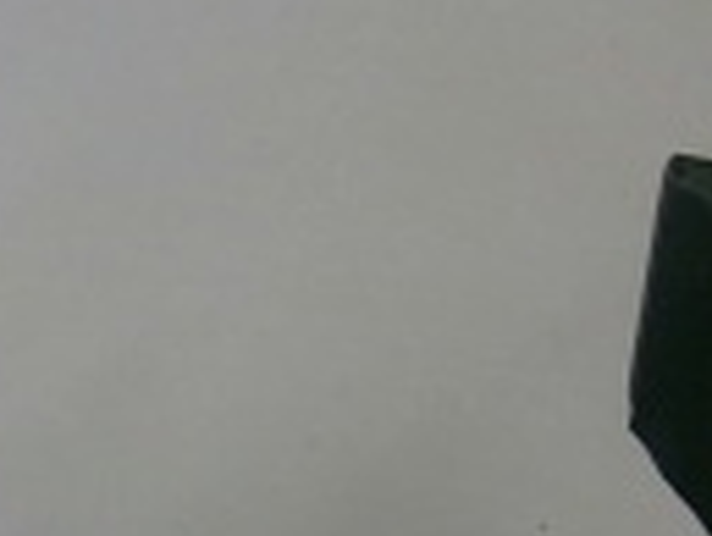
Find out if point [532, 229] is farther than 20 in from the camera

no

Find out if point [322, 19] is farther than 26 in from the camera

no

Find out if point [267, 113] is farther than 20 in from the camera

no

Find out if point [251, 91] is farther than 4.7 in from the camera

yes

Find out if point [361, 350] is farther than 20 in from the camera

no

